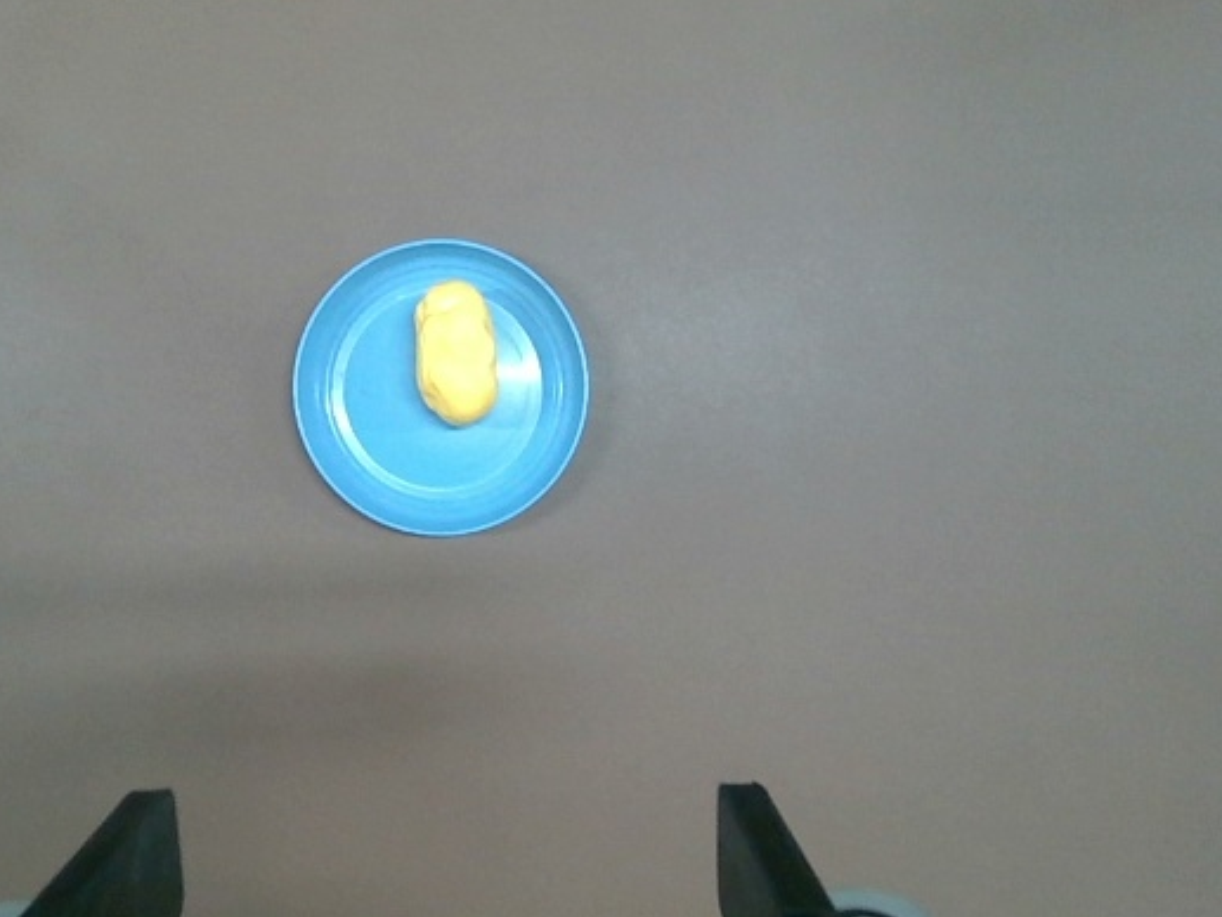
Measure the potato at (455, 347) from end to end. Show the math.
True size ≈ 9.2 cm
Edge pixels: (453, 282), (459, 424)
Size in the image = sqrt((459 - 453)^2 + (424 - 282)^2) = 142 px
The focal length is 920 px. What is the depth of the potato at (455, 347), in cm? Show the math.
Depth = focal length * true size / size in the image = 920 * 9.2 / 142 = 59.6 cm
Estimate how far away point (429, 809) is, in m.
0.65
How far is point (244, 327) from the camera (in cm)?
63.2
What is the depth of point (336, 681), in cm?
64.2
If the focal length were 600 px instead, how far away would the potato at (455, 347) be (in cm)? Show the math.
Depth = focal length * true size / size in the image = 600 * 9.2 / 142 = 38.9 cm
